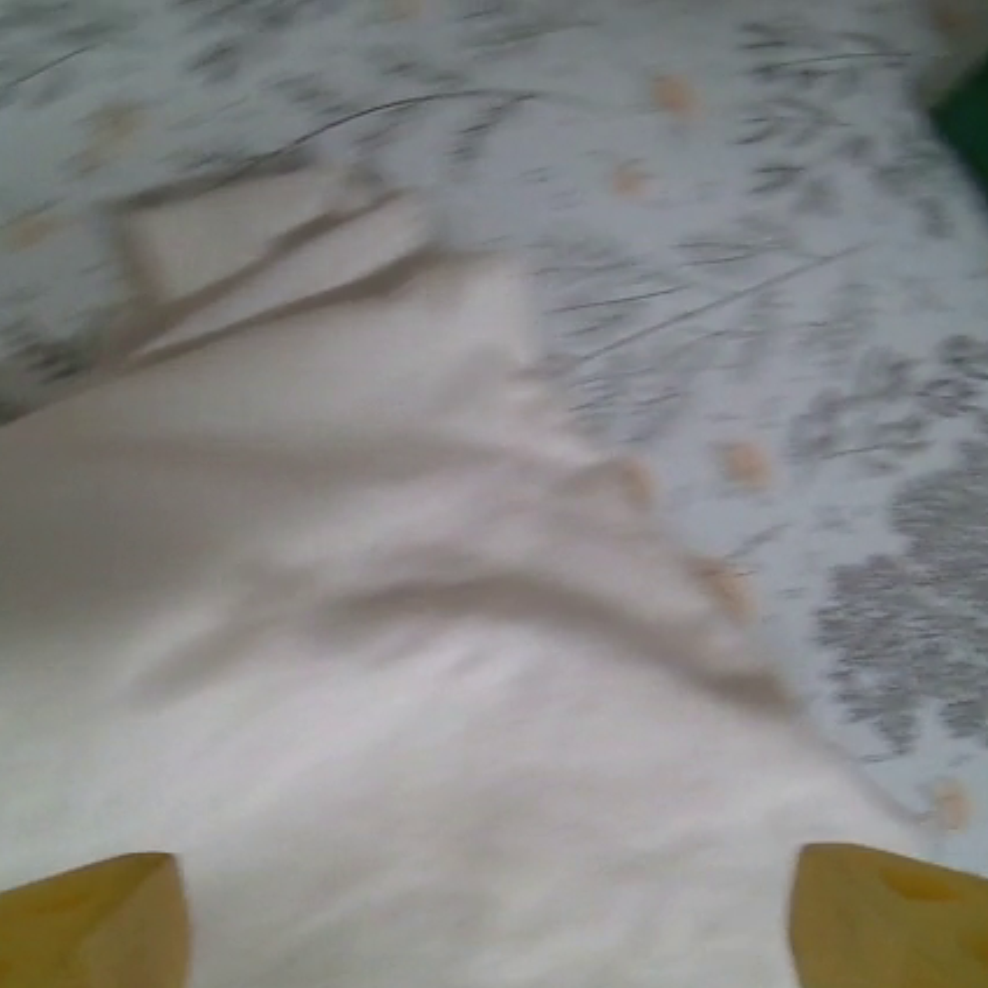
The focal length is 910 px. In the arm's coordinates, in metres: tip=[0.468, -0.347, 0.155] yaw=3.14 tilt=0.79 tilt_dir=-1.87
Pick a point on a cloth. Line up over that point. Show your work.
Cloth: at (294, 611)
Spot straight below the gripper: (344, 861)
Gap right in the image ≈ -0.012 m
Gap up in the image ≈ 0.052 m
Image right, in the arm's axes = (cos(yaw), sin(yaw)) = (cos(3.14), sin(3.14)) = (-1.000, 0.002)
Image up, in the arm's axes = (-sin(yaw), cos(yaw)) = (-0.002, -1.000)
Move = gap right * image right + gap up * image up = -0.012 * (-1.000, 0.002) + 0.052 * (-0.002, -1.000) = (0.012, -0.052) m
New position = tip + move = (0.468, -0.347) + (0.012, -0.052) = (0.480, -0.399) m
Length of the move = sqrt(0.012^2 + (-0.052)^2) = 0.053 m
Already lined up (within 0.02 m)? 0.053 >= 0.02, so no
